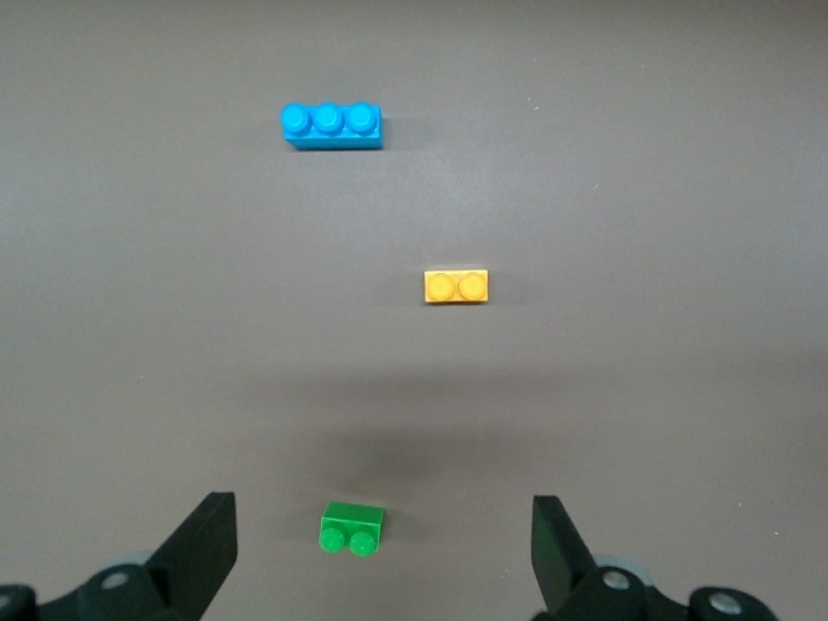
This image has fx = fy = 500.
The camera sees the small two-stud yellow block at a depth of 50 cm.
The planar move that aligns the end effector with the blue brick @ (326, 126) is 8 cm left and 22 cm up.
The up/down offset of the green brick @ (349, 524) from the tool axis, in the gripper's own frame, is 19 cm down.
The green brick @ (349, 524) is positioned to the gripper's left.
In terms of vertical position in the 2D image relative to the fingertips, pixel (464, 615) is further down.
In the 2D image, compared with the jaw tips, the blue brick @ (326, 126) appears higher.
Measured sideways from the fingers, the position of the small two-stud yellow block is 4 cm right.
